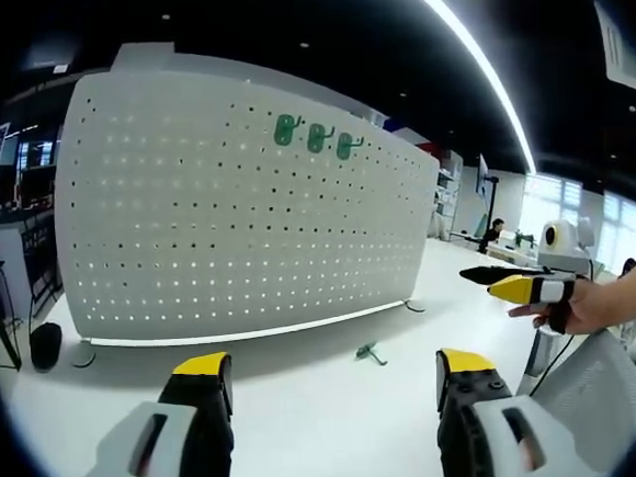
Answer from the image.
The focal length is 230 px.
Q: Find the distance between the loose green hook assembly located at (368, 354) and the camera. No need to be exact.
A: 0.34 metres
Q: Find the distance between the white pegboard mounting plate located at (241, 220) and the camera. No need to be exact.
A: 0.29 metres
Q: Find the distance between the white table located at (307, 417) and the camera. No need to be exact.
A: 0.21 metres
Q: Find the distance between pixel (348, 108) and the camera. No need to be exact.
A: 3.08 metres
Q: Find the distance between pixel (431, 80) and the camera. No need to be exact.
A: 2.23 metres
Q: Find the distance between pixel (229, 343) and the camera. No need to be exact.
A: 0.31 metres
